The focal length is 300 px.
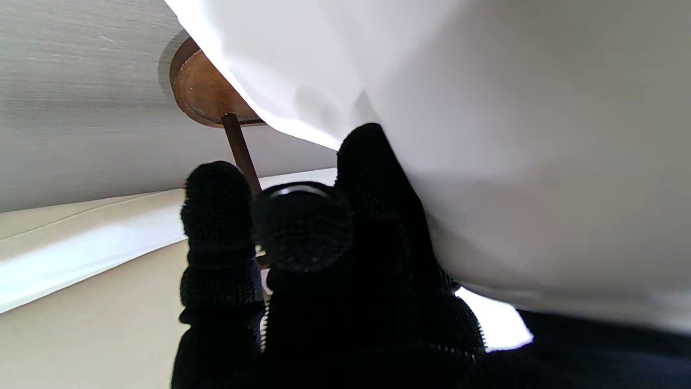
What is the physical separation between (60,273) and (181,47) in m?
0.29

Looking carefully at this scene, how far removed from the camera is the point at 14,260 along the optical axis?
0.964ft

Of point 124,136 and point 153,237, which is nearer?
point 124,136

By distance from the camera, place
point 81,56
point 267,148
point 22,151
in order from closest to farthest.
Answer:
1. point 81,56
2. point 22,151
3. point 267,148

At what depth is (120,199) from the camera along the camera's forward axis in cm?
37.3

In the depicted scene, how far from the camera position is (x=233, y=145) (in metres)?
0.28

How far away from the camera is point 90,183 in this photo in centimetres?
32.8

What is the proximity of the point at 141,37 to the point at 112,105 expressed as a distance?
0.263 feet

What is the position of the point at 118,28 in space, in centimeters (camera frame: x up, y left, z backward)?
(10.4, 14.9, -18.5)

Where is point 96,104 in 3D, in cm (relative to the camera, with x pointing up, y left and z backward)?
(7.1, 20.7, -23.5)

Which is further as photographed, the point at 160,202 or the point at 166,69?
the point at 160,202

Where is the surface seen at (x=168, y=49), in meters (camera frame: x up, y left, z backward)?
(0.103, 0.134, -0.213)

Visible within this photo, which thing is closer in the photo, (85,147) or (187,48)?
(187,48)

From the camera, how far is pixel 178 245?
1.251ft

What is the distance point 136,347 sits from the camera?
30.9 cm

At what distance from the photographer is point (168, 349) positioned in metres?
0.32

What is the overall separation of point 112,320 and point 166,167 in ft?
0.58

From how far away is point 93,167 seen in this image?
1.005ft

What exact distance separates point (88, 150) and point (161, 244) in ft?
0.46

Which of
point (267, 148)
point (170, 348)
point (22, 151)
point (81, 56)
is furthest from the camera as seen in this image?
point (267, 148)

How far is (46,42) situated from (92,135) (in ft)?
0.35

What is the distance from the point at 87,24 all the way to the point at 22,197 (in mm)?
236

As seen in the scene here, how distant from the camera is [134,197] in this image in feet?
1.26
